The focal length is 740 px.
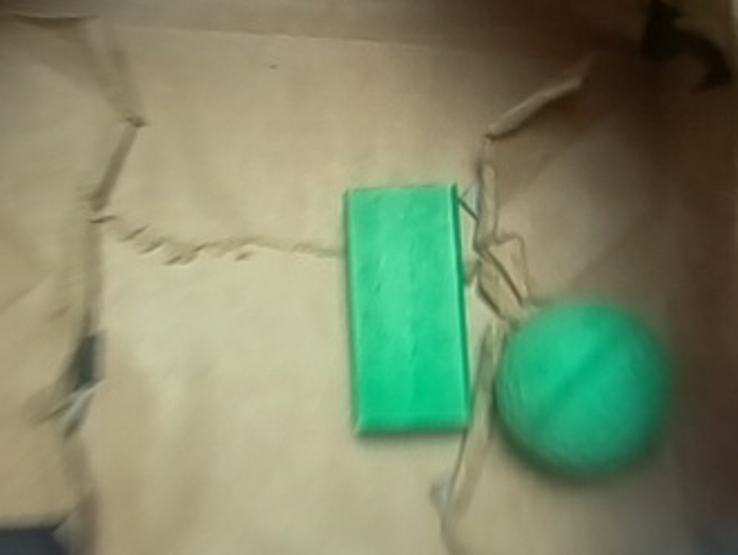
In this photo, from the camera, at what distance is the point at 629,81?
0.216 metres

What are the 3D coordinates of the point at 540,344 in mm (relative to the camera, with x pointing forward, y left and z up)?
(172, -40, -15)

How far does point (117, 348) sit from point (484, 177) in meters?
0.109

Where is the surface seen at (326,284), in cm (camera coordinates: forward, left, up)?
(20.0, 1.1, -0.2)

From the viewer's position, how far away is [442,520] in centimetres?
18.3

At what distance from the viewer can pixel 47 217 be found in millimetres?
200

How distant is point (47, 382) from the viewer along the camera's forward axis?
18.8cm

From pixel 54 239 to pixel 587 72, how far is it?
0.155 metres

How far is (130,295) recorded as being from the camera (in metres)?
0.195

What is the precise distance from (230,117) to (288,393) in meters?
0.080

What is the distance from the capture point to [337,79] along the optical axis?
216 mm

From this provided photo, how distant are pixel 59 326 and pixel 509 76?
5.62 inches

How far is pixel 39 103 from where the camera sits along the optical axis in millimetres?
209

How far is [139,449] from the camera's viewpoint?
0.606 feet

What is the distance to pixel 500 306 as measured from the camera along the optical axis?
0.198 m

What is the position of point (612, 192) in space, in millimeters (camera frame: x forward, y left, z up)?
(208, -67, 24)

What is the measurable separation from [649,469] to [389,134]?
11.4 centimetres

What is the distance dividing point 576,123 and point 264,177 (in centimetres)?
8.8
